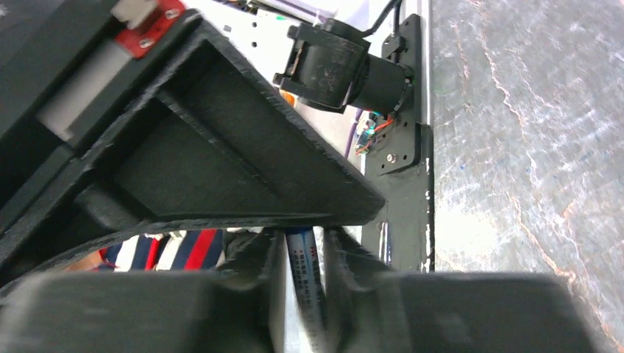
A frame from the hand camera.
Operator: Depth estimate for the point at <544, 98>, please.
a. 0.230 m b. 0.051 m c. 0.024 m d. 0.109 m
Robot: a.
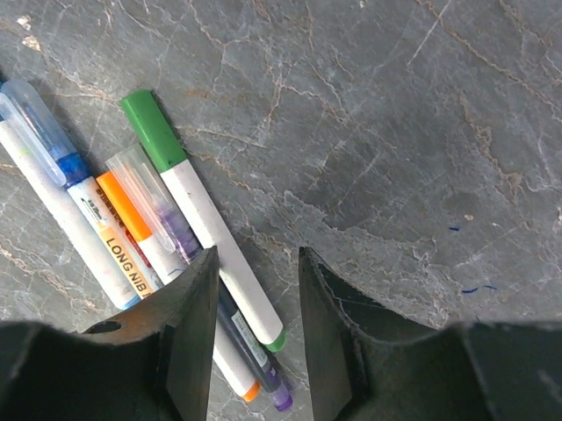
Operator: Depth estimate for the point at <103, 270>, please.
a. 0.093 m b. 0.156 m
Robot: b.
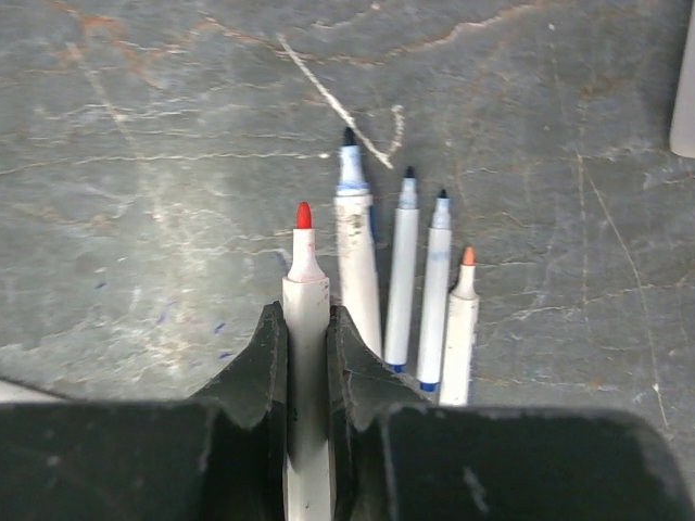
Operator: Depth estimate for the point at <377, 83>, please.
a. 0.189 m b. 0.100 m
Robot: a.
